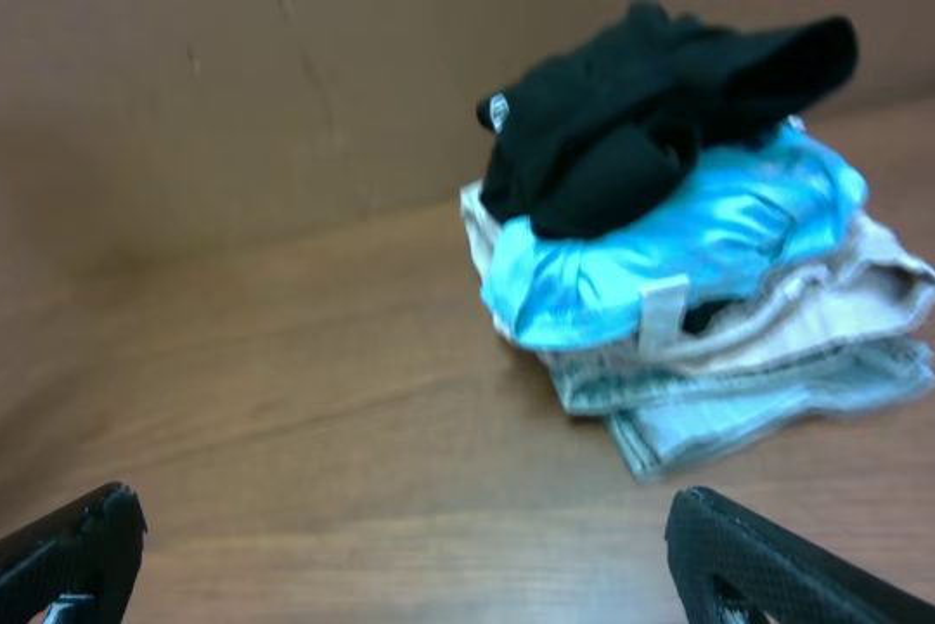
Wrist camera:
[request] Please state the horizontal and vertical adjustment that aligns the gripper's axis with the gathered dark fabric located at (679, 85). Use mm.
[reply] right by 144 millimeters, then up by 56 millimeters
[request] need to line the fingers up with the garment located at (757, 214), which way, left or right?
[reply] right
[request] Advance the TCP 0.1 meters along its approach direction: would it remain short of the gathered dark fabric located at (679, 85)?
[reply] yes
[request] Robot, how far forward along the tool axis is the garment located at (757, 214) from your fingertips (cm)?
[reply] 23.8 centimeters
